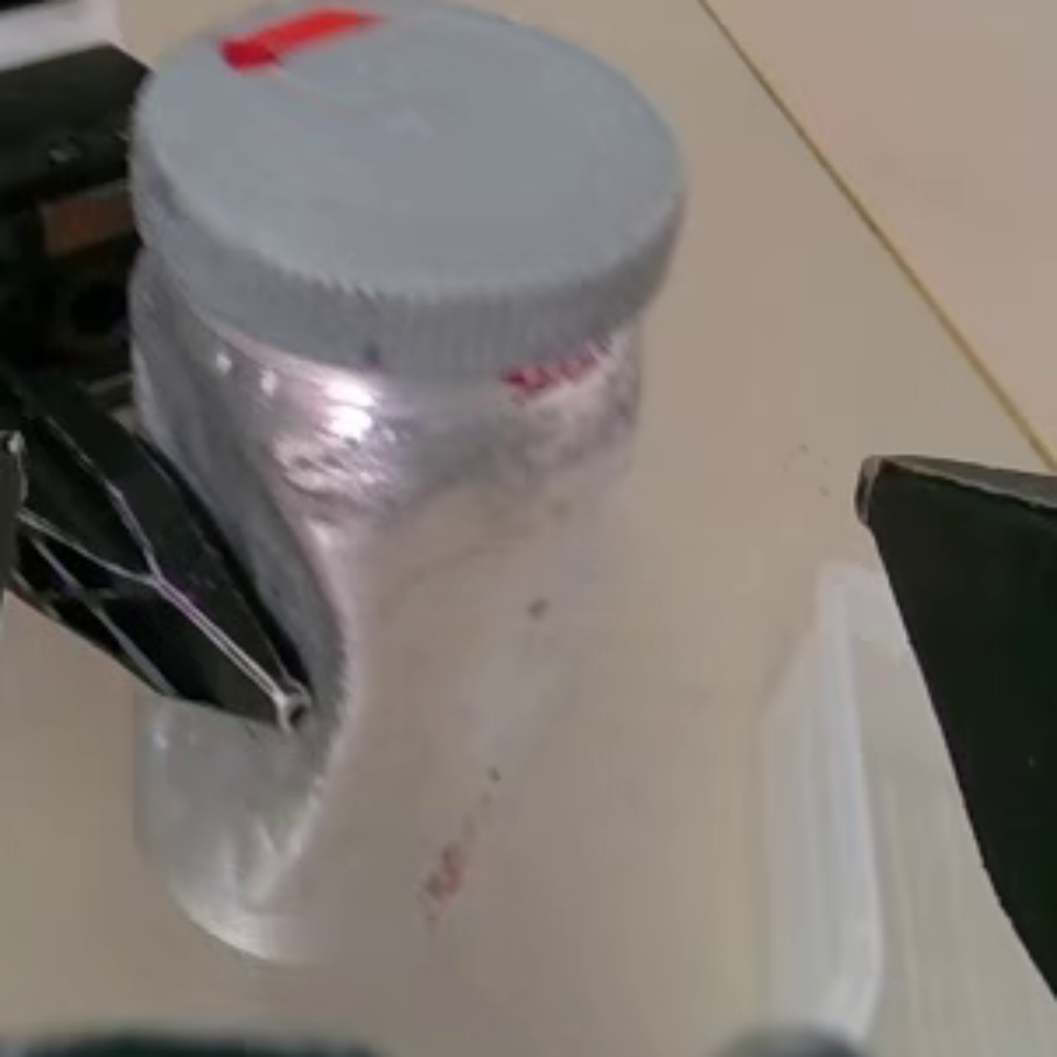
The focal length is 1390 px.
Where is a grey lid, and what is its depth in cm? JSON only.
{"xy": [421, 194], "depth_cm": 11.4}
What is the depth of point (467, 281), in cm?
10.6
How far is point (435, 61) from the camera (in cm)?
13.1
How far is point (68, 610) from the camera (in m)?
0.161
